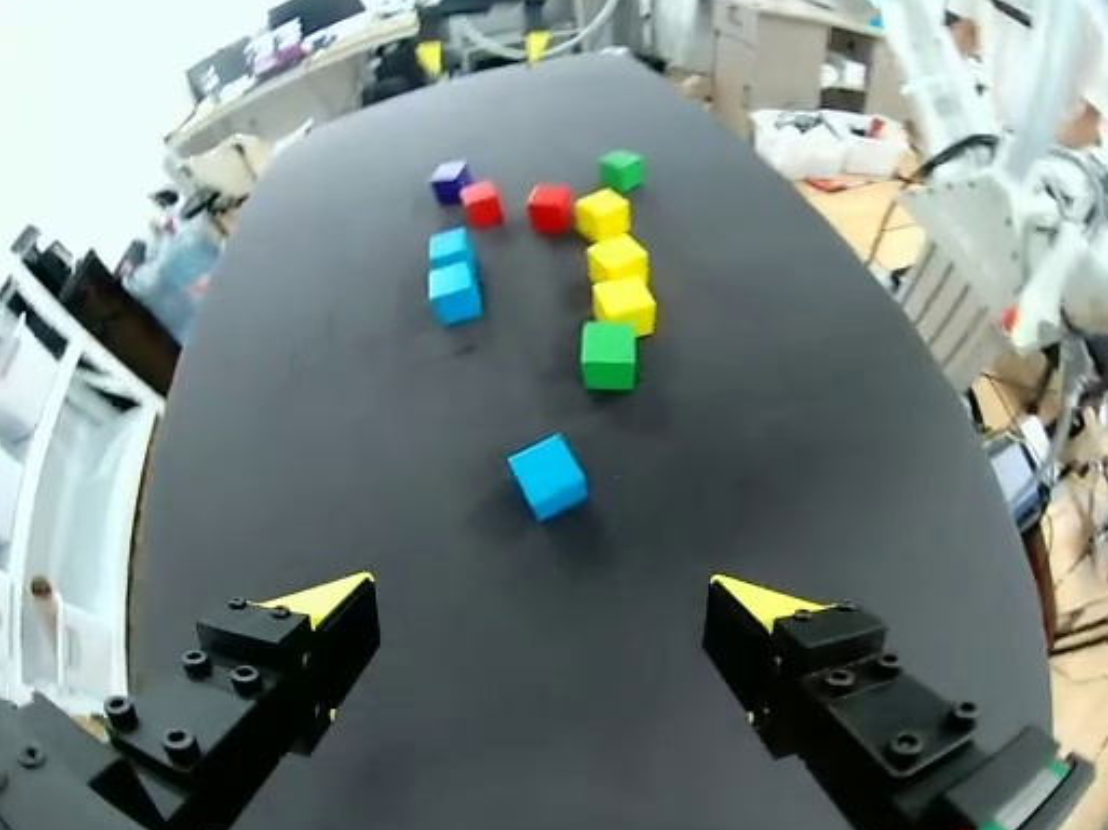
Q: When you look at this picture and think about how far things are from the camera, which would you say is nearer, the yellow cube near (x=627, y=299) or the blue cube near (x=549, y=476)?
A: The blue cube.
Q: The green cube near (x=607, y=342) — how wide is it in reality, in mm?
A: 31 millimetres.
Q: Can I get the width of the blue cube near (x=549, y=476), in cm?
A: 3.1 centimetres.
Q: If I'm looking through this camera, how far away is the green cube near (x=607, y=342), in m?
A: 0.265 metres.
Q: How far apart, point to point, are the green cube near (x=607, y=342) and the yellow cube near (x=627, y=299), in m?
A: 0.037 metres.
